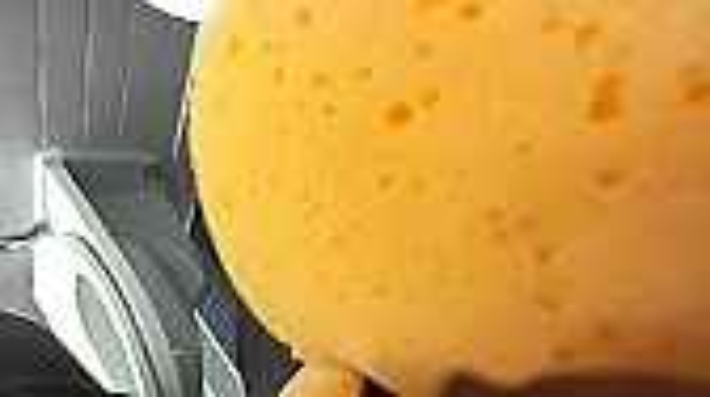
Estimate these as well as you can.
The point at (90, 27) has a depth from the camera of 74.6 centimeters.
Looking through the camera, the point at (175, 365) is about 69.8 centimeters away.
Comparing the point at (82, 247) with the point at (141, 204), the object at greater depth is the point at (141, 204).
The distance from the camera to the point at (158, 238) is 92.1 centimeters.
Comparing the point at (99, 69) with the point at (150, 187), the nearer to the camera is the point at (99, 69).
